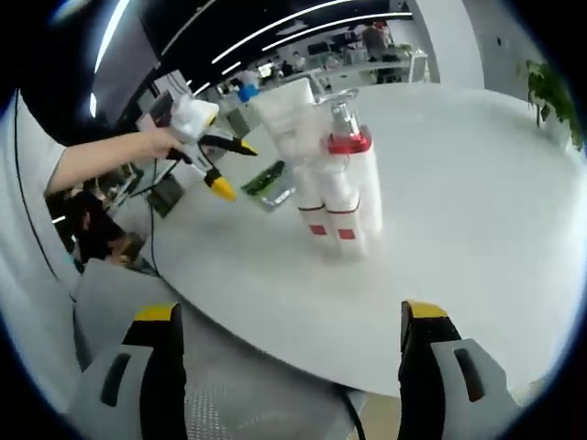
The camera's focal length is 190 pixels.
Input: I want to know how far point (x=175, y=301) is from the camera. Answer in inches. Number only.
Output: 11.1
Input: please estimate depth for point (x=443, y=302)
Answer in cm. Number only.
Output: 13.4
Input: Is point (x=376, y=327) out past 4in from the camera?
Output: Yep.
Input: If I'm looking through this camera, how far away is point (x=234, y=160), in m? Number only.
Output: 0.637
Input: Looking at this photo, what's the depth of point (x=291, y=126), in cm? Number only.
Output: 16.4
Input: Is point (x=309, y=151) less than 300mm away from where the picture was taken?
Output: Yep.
